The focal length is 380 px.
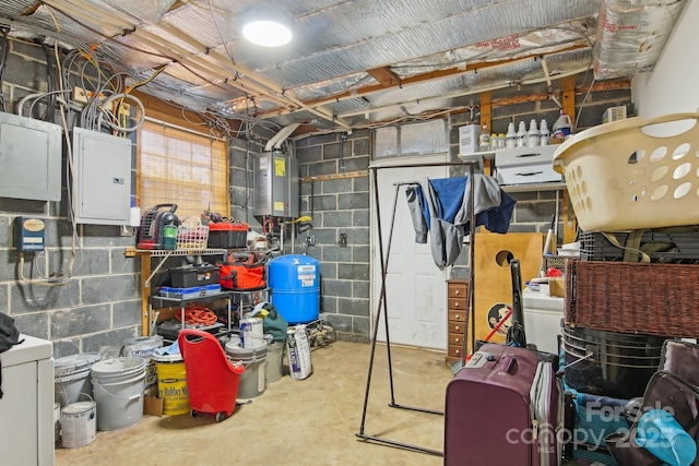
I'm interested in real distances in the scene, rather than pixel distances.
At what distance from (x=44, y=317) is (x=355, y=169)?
3.38 meters

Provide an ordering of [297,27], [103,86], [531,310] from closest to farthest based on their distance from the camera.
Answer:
[531,310] → [297,27] → [103,86]

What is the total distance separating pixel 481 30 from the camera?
2477mm

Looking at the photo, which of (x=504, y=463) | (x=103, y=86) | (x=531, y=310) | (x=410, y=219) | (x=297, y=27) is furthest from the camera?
(x=410, y=219)

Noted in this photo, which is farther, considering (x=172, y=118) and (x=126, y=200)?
(x=172, y=118)

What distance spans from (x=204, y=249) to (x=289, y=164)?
1755mm

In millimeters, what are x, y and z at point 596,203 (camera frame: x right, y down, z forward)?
(640, -76, 991)

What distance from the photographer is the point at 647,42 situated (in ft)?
6.84

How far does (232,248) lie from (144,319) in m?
0.99

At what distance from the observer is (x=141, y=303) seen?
3363 mm

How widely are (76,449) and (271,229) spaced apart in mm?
2941

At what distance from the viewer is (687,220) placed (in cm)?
89

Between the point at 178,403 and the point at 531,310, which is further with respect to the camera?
the point at 178,403

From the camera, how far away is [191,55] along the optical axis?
8.97 ft

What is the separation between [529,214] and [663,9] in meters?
2.23

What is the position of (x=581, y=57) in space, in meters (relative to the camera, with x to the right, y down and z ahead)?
(1.79, -1.35, 2.95)

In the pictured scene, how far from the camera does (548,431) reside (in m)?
1.03

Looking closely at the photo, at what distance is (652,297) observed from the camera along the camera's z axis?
3.19 feet

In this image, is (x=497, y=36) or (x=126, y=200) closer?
(x=497, y=36)

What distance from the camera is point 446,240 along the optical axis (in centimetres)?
251

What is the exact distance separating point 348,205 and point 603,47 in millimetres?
3103

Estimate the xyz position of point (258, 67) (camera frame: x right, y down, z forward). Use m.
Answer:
(-0.73, -1.33, 3.07)

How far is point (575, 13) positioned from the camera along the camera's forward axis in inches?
90.5
